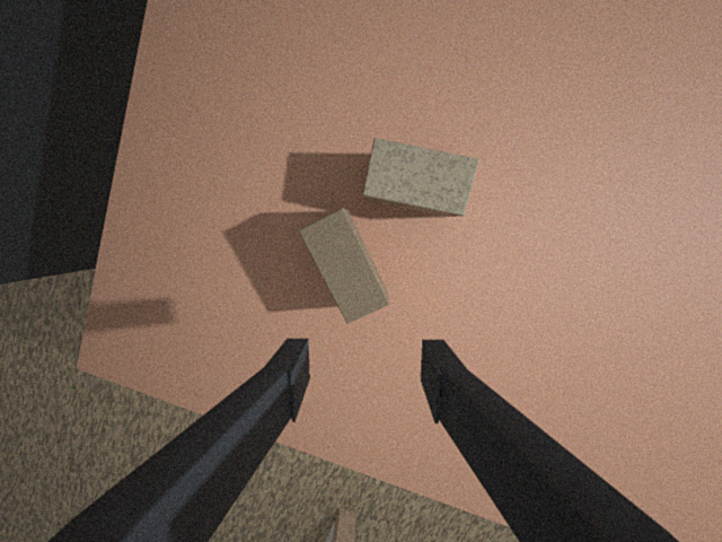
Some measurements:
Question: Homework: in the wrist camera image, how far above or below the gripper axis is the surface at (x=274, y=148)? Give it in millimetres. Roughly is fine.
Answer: up 137

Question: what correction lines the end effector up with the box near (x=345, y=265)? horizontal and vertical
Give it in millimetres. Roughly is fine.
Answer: left 16; up 34

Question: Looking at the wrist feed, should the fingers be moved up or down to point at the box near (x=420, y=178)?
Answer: up

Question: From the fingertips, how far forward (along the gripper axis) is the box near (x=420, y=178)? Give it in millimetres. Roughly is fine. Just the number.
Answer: 89

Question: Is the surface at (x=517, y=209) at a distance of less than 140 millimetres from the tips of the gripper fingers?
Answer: No.

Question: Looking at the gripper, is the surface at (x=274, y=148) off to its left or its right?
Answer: left

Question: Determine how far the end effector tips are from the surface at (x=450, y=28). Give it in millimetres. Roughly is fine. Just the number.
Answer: 280

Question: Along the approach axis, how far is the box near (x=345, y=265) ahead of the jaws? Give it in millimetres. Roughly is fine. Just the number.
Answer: 85

